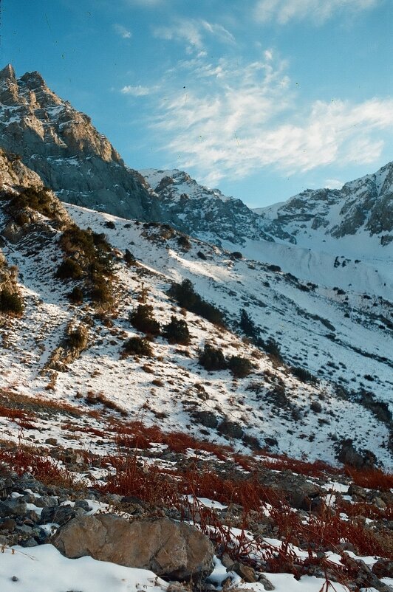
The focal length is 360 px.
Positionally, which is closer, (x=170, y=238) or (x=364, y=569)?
(x=364, y=569)

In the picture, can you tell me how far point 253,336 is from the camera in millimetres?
29047

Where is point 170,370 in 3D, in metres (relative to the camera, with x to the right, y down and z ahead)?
(-1.45, 4.11, 19.97)

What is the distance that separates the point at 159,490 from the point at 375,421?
19241mm

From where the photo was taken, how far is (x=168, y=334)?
74.9 feet

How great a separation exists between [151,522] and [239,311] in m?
31.6

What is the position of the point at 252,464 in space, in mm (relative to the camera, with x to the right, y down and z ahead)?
(1555, 4708, 10055)

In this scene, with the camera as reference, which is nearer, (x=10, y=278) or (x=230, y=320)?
(x=10, y=278)

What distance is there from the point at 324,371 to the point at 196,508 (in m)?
25.0

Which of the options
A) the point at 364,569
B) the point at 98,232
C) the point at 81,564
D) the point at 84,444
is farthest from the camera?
the point at 98,232

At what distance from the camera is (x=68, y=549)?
99.5 inches

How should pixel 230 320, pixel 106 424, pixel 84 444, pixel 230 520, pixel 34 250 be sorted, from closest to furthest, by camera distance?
pixel 230 520, pixel 84 444, pixel 106 424, pixel 34 250, pixel 230 320

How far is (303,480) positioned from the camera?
786cm

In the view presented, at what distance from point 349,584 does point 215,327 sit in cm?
2450

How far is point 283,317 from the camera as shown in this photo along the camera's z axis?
37.4 m

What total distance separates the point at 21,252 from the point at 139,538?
2693 centimetres

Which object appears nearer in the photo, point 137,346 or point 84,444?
point 84,444

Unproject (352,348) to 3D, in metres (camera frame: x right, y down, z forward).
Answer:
(15.98, 5.40, 36.88)

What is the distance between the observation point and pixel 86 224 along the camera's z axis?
160ft

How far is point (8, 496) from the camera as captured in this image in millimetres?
3646

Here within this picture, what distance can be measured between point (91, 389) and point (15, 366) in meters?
3.36

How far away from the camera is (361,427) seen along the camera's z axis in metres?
19.0

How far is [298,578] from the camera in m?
2.79
